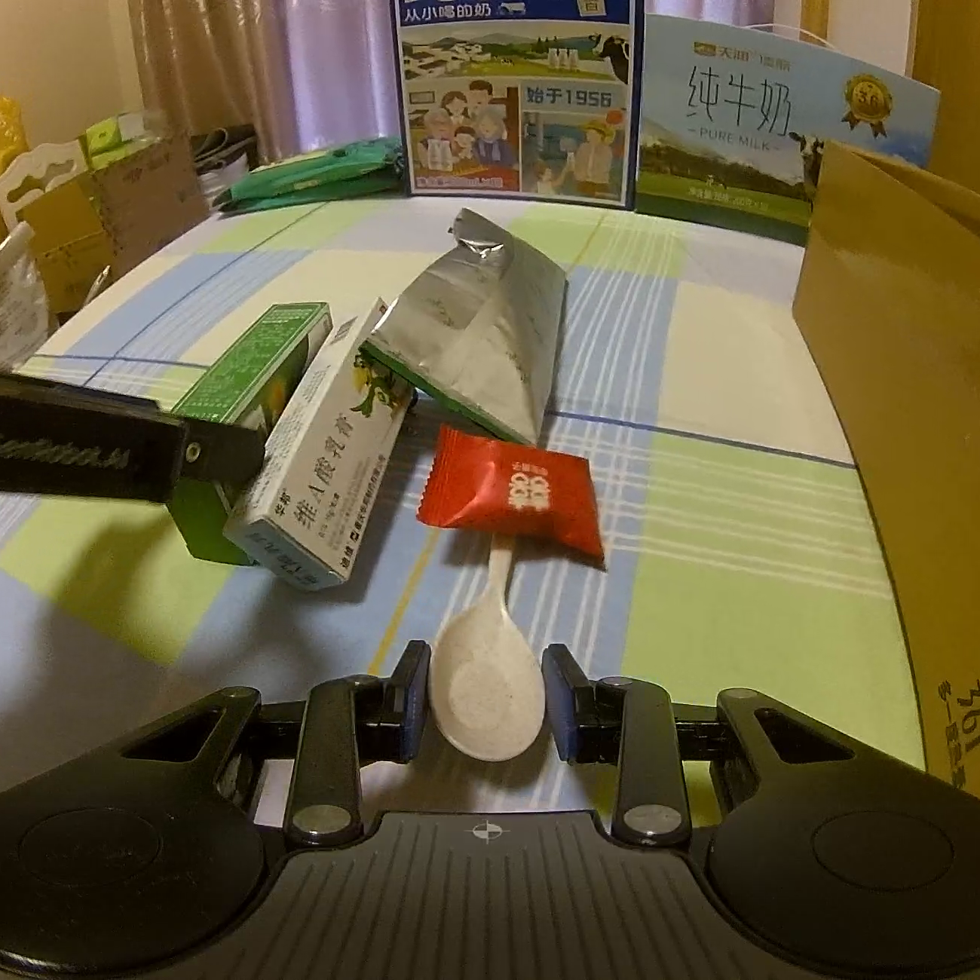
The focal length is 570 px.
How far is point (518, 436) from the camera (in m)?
0.230
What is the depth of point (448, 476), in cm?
19.6
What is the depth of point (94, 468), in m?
0.102
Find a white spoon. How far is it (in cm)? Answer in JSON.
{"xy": [485, 678], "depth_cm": 14.0}
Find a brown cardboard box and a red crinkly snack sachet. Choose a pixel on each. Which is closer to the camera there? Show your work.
Brown cardboard box: at (941, 314), depth: about 14.5 cm
Red crinkly snack sachet: at (485, 485), depth: about 19.0 cm
Depths: 14.5 < 19.0
Closer: brown cardboard box
